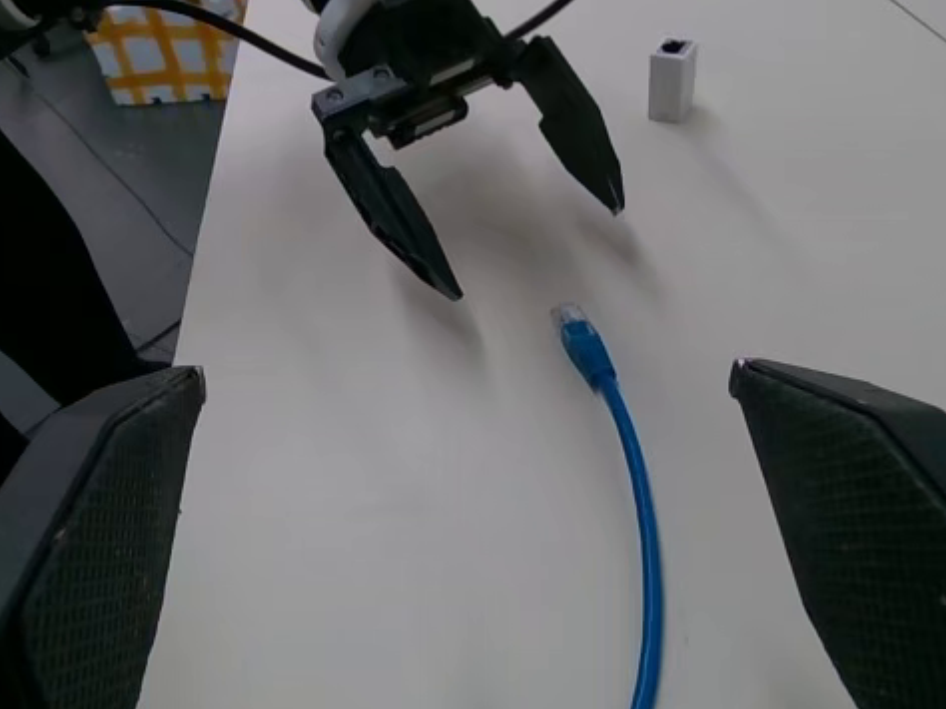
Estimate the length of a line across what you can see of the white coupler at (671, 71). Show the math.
Physical size ≈ 3.9 cm
Edge pixels: (667, 122), (675, 39)
Apparent size = √((675 - 667)² + (122 - 39)²) = 83 px
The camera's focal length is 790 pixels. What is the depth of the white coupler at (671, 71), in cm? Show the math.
Depth = focal length · physical size / apparent size = 790 · 3.9 / 83 = 37.1 cm
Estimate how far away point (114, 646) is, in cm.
7.2
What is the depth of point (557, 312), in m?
0.309
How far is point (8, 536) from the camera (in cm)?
6.2
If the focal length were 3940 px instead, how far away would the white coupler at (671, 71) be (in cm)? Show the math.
Depth = focal length · physical size / apparent size = 3940 · 3.9 / 83 = 185.1 cm
